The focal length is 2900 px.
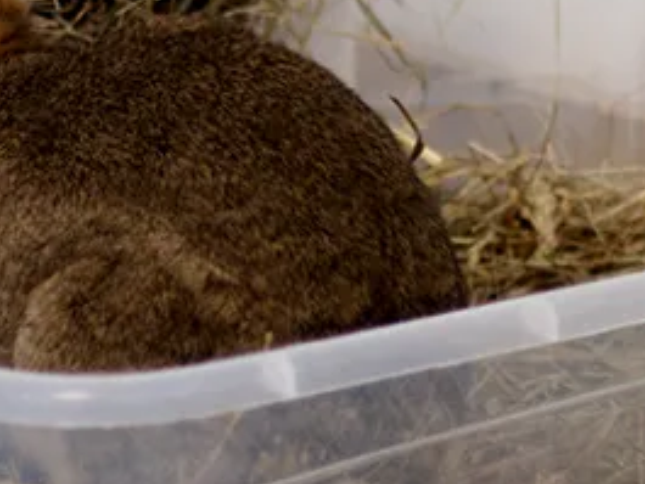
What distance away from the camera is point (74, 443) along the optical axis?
5.38 ft

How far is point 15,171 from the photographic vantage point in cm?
191

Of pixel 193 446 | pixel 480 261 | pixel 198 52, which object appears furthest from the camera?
pixel 480 261

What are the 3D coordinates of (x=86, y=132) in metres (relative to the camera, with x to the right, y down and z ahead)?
(-0.16, -0.07, 1.90)

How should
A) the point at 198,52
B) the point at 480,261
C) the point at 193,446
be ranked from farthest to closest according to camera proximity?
the point at 480,261 > the point at 198,52 > the point at 193,446

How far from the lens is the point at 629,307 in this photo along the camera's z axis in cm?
178

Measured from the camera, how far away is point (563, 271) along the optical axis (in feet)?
8.04

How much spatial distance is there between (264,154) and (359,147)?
0.07 metres

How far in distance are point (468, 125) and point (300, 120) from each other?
834mm

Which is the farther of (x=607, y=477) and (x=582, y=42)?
(x=582, y=42)

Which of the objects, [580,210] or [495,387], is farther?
[580,210]

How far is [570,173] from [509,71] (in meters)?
0.19

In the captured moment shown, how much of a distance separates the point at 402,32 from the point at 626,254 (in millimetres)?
360

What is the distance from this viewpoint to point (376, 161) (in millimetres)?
1911

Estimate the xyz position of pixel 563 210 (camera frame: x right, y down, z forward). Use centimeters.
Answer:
(21, -3, 250)

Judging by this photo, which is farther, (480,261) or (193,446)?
(480,261)

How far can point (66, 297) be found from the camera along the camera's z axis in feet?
5.92

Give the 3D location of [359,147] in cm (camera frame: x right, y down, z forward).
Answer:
(2, -6, 191)

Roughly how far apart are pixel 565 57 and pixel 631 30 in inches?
2.7

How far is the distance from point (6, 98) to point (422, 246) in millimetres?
309

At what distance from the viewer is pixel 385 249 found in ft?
6.16

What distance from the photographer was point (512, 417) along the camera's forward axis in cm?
177

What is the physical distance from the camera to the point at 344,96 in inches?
77.5
